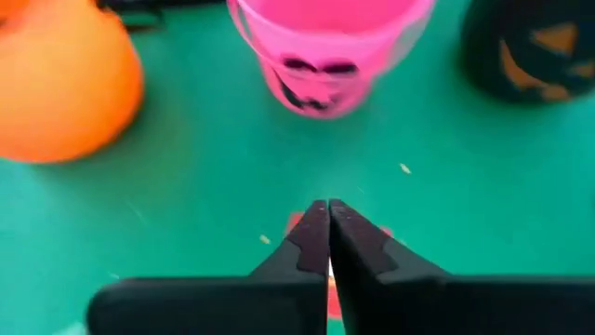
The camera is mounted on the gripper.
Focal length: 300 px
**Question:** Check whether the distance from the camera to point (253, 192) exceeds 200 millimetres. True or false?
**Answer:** true

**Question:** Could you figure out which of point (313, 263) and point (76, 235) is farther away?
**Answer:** point (76, 235)

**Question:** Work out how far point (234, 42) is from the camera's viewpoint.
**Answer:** 341 millimetres

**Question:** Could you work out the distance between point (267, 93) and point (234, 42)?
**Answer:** 81 millimetres

